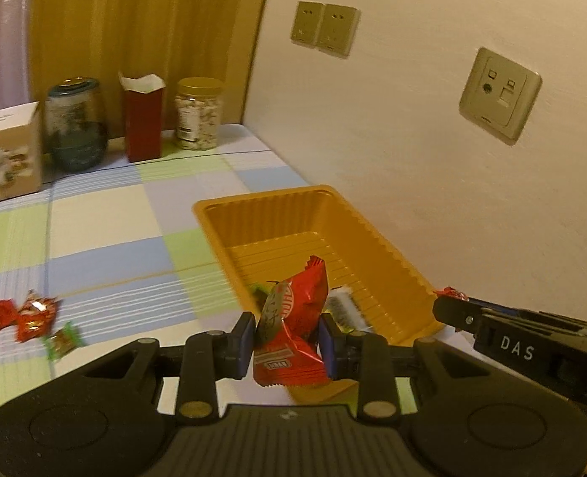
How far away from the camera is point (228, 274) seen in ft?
0.986

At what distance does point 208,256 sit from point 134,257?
3.95 inches

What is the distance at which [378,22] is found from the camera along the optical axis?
380 mm

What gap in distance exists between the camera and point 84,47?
433mm

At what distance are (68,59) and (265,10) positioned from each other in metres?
0.446

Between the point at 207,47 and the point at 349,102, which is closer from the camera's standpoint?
the point at 349,102

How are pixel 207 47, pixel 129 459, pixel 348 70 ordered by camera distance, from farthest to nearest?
pixel 207 47 → pixel 348 70 → pixel 129 459

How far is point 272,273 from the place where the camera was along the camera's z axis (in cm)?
40.4

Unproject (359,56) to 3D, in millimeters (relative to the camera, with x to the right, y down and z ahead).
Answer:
(104, -287, 431)

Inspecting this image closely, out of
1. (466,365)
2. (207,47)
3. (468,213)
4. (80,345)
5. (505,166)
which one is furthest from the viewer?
(207,47)

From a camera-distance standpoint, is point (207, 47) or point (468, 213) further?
point (207, 47)

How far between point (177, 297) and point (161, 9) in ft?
1.861

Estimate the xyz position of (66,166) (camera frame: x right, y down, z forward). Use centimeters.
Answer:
(-41.9, -13.5, 46.4)

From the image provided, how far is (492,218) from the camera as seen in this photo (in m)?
0.326

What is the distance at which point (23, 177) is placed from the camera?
0.387 m

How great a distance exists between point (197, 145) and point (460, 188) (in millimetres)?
497

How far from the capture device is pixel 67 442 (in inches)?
1.56

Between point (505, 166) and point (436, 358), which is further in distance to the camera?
point (505, 166)

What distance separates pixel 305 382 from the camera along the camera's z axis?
0.132 m

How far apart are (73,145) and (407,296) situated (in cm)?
58.7

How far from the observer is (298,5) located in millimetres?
498

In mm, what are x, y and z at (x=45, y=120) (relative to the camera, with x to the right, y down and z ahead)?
(-453, -221, 415)

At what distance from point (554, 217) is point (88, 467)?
1.303 feet
